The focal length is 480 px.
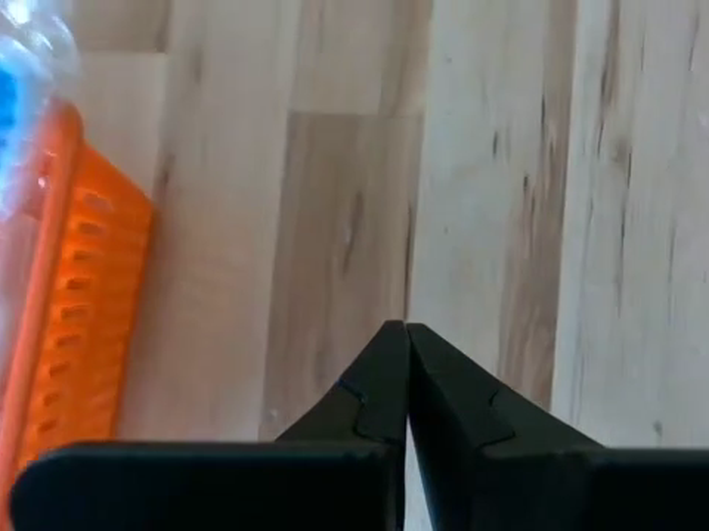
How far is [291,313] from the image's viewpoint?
0.502 ft

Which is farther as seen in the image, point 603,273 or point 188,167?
point 188,167

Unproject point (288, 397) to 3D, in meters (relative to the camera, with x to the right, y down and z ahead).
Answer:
(-0.021, 0.042, 0.151)

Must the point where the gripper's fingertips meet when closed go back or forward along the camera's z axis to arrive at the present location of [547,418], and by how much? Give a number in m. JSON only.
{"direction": "back", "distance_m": 0.045}

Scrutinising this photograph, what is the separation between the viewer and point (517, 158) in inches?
5.75

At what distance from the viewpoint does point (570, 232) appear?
0.142 m

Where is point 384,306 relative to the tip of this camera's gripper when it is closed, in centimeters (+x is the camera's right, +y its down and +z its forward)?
(-0.2, -0.7, 4.0)

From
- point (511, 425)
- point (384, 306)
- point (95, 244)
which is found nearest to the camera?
point (511, 425)

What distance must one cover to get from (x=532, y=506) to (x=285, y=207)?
0.124 meters

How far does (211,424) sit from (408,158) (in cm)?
10.6

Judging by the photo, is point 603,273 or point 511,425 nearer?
point 511,425

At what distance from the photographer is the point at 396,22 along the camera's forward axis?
154 millimetres

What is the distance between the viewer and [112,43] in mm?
168

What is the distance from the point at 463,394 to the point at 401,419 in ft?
0.040

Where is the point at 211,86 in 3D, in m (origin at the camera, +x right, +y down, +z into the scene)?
(-0.048, -0.060, 0.162)

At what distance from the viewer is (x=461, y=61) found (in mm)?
150

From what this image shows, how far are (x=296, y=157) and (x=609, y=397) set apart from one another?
0.121 metres

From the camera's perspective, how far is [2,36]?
9.2 centimetres

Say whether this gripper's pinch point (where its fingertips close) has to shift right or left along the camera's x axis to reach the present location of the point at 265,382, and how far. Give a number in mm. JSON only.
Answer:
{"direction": "left", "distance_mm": 40}

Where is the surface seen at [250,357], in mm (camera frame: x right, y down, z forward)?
(-33, 30, 154)

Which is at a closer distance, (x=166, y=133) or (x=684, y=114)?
(x=684, y=114)

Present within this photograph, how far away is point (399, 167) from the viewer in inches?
5.94

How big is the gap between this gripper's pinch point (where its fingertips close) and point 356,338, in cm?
4.2

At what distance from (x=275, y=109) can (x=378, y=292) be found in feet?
0.226

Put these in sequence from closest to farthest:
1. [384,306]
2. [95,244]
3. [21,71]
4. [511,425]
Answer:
[511,425] → [21,71] → [95,244] → [384,306]

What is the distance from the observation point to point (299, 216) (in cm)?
15.4

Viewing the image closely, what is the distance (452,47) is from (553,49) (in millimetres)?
31
